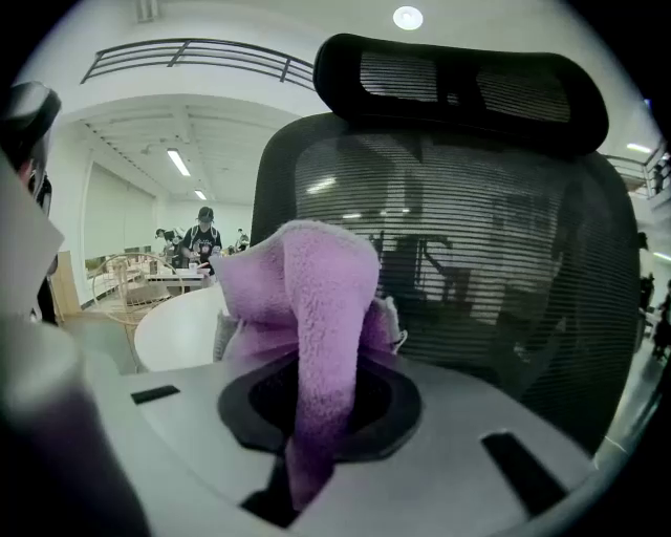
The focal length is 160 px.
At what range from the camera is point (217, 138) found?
68.23 inches

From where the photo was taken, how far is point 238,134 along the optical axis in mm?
1742

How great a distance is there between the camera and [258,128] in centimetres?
167.0

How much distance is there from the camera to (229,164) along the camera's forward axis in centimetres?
257.7

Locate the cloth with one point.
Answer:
[305, 305]

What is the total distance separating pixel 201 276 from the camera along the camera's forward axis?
114.4 cm

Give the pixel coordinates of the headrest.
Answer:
(461, 79)

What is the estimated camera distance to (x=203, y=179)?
3.101 m

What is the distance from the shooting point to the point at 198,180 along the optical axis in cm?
310.4
